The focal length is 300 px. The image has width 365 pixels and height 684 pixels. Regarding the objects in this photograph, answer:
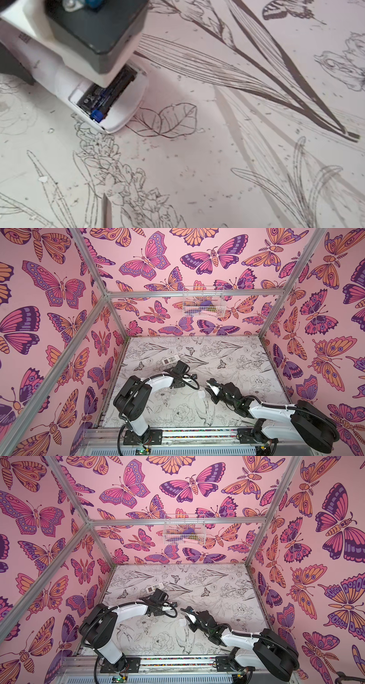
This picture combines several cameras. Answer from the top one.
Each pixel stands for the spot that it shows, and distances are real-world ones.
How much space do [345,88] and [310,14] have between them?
0.10m

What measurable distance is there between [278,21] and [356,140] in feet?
0.46

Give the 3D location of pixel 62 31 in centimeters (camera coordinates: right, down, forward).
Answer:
(-4.4, -2.9, 10.6)

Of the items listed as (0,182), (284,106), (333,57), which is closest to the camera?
(0,182)

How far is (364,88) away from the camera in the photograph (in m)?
0.33

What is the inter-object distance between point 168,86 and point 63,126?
96mm

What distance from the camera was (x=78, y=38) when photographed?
0.10 meters

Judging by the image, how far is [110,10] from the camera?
108mm

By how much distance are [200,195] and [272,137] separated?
0.264ft

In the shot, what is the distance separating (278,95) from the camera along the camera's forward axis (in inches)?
11.51

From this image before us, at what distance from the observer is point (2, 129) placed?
197mm

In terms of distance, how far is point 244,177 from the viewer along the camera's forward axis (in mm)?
232

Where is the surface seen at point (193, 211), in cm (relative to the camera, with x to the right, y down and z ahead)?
(0.5, 5.9, 20.5)

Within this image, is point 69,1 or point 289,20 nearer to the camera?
point 69,1

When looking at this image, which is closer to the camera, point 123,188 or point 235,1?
point 123,188

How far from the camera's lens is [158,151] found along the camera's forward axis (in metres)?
0.22

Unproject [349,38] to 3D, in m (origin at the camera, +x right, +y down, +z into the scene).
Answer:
(0.163, -0.072, 0.371)

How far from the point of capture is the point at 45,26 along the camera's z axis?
0.11m

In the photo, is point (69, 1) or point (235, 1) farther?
point (235, 1)

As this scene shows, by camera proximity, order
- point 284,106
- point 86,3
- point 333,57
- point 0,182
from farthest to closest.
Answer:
point 333,57 > point 284,106 > point 0,182 > point 86,3

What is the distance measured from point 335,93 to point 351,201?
0.329 ft

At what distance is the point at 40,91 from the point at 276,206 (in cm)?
19.0

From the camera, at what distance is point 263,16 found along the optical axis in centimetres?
36.1
